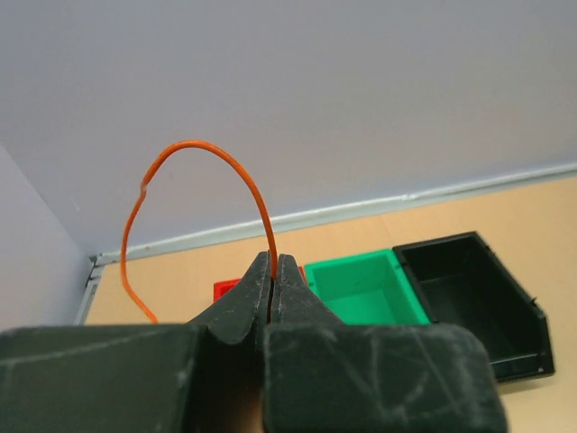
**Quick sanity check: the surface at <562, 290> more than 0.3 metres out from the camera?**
yes

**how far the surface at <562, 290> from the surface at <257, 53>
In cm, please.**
52.6

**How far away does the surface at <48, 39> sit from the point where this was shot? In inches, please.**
16.8

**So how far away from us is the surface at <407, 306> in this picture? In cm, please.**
41.8

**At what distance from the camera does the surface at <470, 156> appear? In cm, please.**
63.7

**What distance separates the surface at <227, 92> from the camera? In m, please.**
0.502

